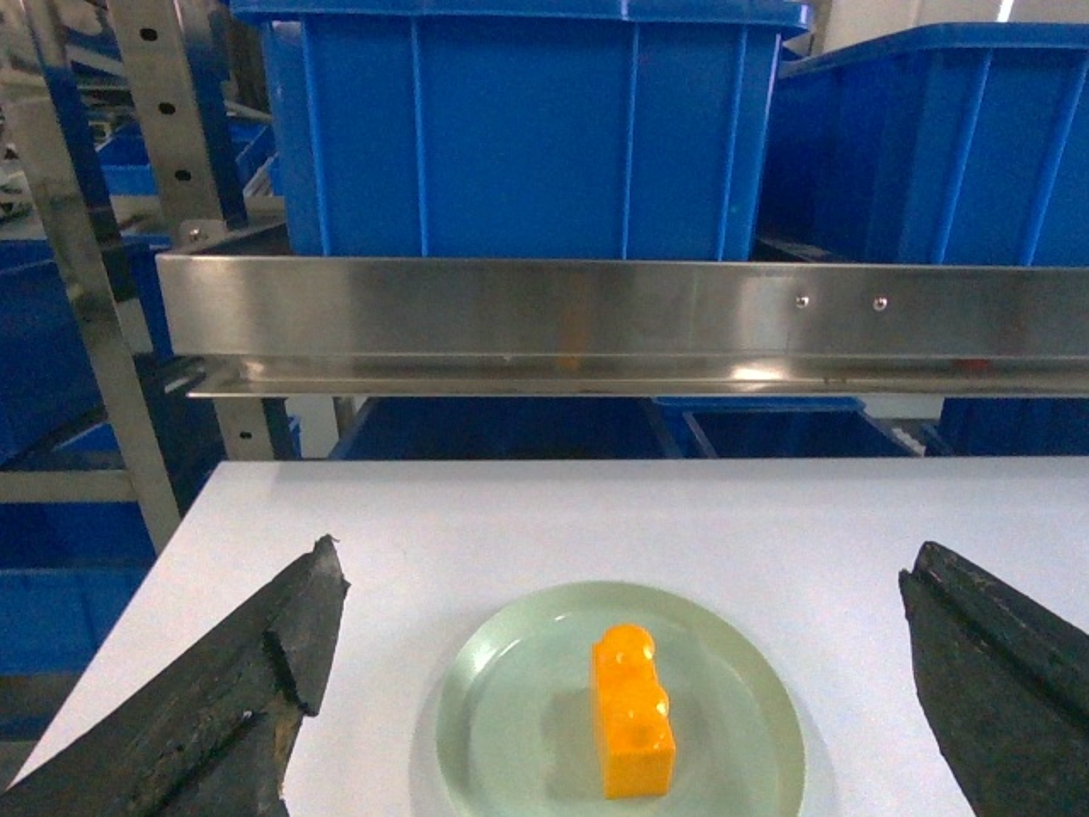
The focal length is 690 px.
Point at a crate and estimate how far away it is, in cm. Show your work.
Position in the image: (504, 128)
Edge pixels: (278, 130), (764, 130)
Size in pixels = 764 - 278 = 486 px
Actual size: about 31.3 cm
Distance from the camera = focal length * actual size / size in pixels = 690 * 31.3 / 486 = 44.4 cm
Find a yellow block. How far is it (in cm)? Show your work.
Position in the image: (637, 749)
Edge pixels: (594, 717), (668, 706)
Size in pixels = sqrt((668 - 594)^2 + (717 - 706)^2) = 75 px
Actual size: about 3.5 cm
Distance from the camera = focal length * actual size / size in pixels = 690 * 3.5 / 75 = 32.2 cm
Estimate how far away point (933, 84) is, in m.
0.442
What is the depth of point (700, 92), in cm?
42.6
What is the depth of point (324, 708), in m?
0.369
